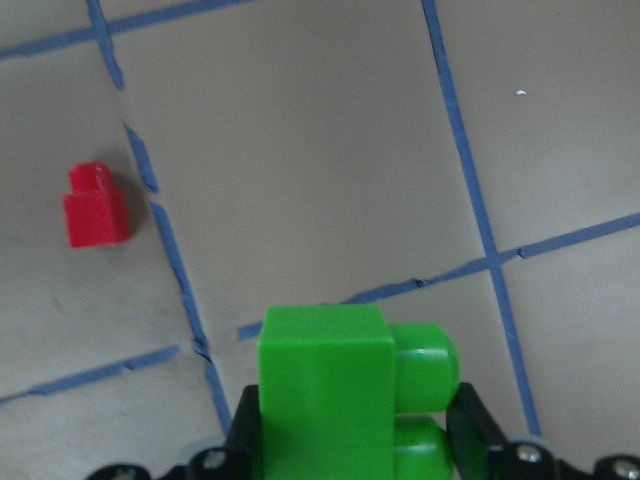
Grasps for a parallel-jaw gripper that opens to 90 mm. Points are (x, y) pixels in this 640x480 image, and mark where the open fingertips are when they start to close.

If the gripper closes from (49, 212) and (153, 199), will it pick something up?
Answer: Yes

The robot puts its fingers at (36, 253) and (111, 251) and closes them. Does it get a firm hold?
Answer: No

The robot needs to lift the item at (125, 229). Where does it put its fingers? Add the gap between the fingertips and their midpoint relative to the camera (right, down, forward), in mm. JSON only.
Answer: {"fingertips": [[60, 204], [145, 211]], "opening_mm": 60, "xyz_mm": [-161, -21, 335]}

